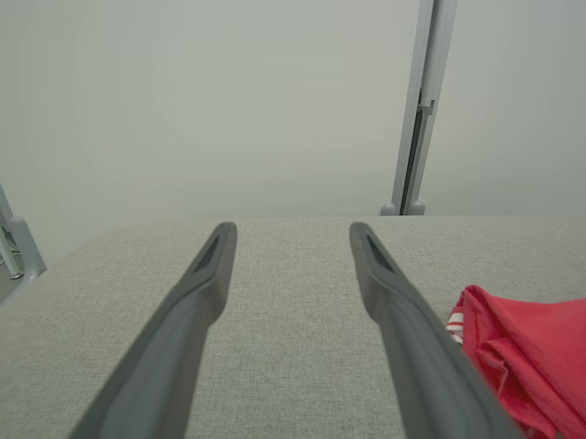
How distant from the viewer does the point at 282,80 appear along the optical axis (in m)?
0.657

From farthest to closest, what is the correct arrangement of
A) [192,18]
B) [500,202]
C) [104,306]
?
1. [500,202]
2. [192,18]
3. [104,306]

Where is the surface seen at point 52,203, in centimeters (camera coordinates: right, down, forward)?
(-64.5, -4.4, 79.4)

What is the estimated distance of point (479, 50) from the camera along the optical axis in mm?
633

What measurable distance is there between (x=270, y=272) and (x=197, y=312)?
10.52 inches

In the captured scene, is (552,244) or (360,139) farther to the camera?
(360,139)

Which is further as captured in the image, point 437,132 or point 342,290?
point 437,132

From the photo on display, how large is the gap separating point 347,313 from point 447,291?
10.7cm

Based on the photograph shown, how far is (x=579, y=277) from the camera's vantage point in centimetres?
30.5

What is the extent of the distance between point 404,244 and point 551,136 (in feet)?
2.184

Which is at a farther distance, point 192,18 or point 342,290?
point 192,18

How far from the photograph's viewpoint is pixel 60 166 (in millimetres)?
745

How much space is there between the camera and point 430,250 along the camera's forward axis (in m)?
0.365

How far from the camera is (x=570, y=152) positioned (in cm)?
73.6

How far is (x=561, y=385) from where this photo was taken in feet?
0.543

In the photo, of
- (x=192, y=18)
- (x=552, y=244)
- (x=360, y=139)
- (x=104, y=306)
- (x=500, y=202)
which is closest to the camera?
(x=104, y=306)

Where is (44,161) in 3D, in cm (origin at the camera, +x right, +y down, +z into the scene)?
(-62.7, -14.7, 73.9)

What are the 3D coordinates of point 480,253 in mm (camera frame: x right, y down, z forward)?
(226, 42, 353)

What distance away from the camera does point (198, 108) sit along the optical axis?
0.684m

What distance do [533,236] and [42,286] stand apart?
24.51 inches

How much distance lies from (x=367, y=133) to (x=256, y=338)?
0.593 meters

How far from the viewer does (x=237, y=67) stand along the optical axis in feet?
2.116

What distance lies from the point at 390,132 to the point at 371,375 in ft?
2.023
